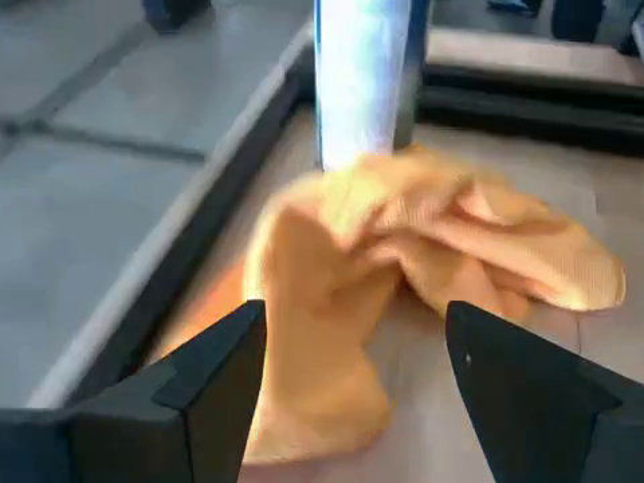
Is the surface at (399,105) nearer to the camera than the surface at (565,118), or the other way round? The surface at (399,105)
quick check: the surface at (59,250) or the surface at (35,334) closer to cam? The surface at (35,334)
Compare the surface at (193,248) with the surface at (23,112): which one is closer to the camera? The surface at (193,248)
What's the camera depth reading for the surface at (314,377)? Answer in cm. About 17.4cm
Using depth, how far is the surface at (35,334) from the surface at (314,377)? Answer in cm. About 115.6cm
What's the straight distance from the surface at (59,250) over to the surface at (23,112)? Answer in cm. About 86.6cm
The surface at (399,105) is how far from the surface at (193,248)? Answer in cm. About 14.1cm
